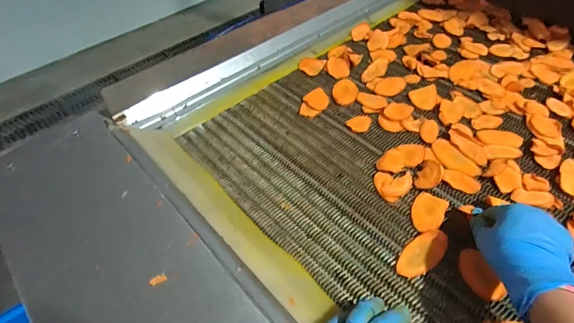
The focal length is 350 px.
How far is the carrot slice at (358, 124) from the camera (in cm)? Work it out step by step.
Endpoints: (345, 122), (371, 122)
Actual size ~ 4.4 cm
Size in pixels = 371 - 345 = 26 px
Depth = focal length * actual size / size in pixels = 350 * 4.4 / 26 = 59.2 cm
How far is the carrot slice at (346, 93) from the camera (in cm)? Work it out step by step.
Endpoints: (331, 91), (358, 91)
Actual size ~ 4.8 cm
Size in pixels = 358 - 331 = 27 px
Depth = focal length * actual size / size in pixels = 350 * 4.8 / 27 = 62.2 cm
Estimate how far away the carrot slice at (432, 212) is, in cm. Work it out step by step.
Endpoints: (434, 196), (420, 232)
Actual size ~ 5.2 cm
Size in pixels = sqrt((434 - 420)**2 + (232 - 196)**2) = 39 px
Depth = focal length * actual size / size in pixels = 350 * 5.2 / 39 = 46.7 cm
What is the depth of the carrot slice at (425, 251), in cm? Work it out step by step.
Endpoints: (398, 274), (445, 234)
Actual size ~ 7.7 cm
Size in pixels = sqrt((445 - 398)**2 + (274 - 234)**2) = 62 px
Depth = focal length * actual size / size in pixels = 350 * 7.7 / 62 = 43.5 cm
